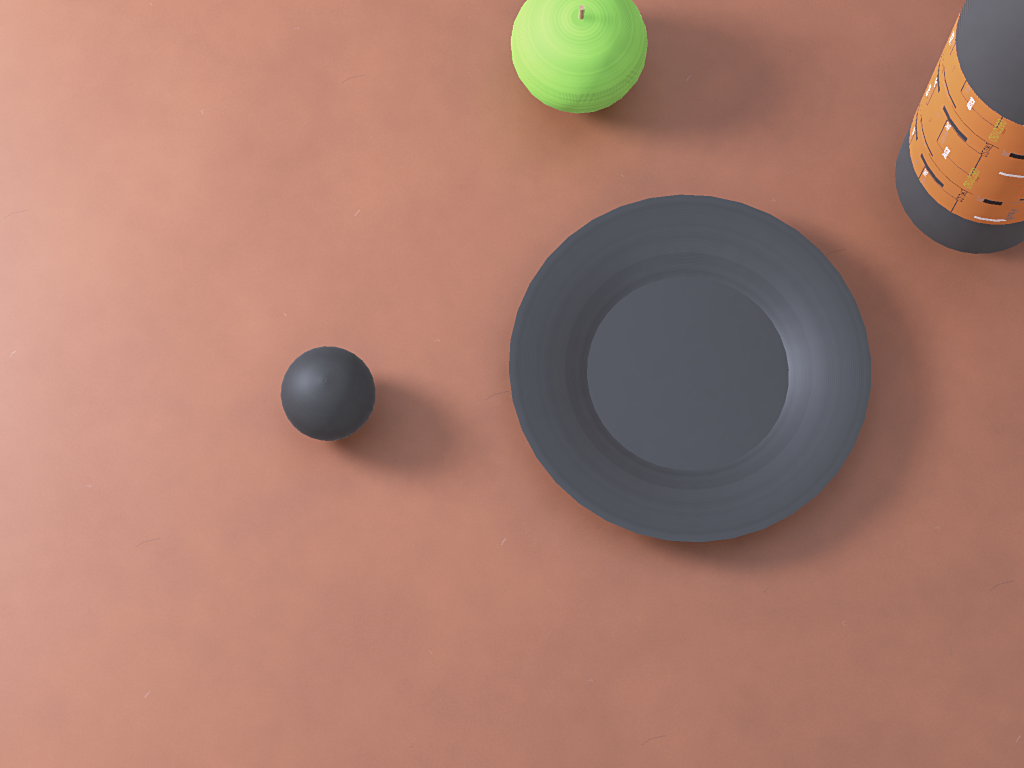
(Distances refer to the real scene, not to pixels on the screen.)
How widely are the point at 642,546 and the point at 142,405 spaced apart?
23.9 centimetres

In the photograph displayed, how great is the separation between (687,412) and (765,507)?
0.192 feet

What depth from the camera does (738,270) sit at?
40.99 inches

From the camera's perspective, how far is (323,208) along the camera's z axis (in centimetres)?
105.8

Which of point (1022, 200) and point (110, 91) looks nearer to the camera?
point (1022, 200)

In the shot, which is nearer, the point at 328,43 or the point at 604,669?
the point at 604,669

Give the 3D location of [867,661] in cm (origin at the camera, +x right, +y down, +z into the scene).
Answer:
(15.9, 12.4, 99.8)

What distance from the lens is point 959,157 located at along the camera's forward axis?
0.965 m

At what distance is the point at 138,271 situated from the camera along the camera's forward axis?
41.30 inches

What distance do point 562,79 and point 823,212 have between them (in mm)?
141

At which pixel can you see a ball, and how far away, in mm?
[328, 393], 989 mm

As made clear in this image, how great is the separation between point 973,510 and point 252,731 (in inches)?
13.37

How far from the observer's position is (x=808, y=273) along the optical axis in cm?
103.4

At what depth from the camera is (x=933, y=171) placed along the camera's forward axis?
99.8 centimetres

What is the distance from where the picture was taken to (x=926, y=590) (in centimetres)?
100.7

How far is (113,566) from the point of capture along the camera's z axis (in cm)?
101.0

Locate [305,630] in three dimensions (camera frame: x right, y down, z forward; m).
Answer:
(-0.092, 0.110, 1.002)
